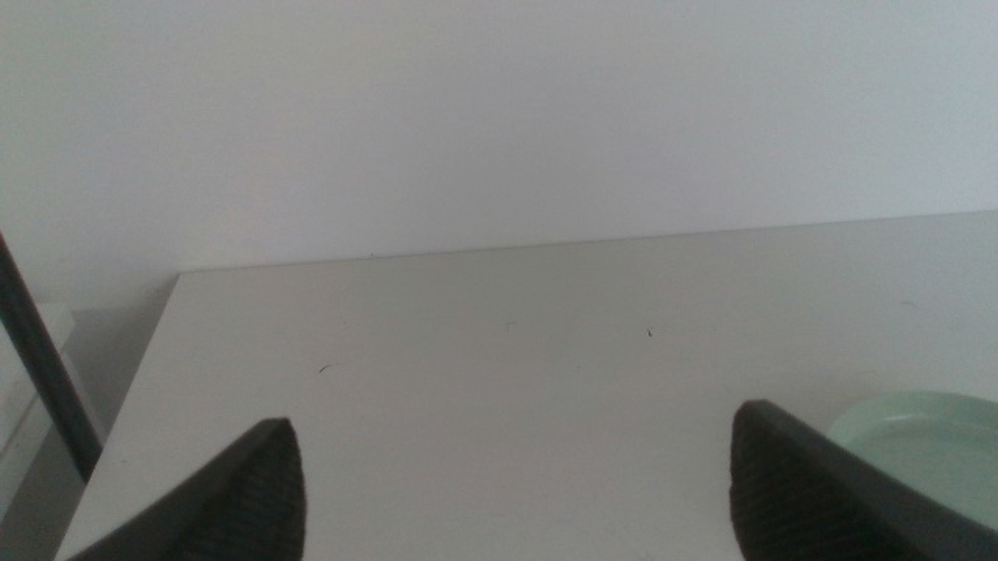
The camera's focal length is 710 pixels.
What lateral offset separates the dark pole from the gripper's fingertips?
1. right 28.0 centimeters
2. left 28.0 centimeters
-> 2
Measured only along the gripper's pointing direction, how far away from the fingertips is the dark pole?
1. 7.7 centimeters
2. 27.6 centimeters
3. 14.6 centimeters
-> 2
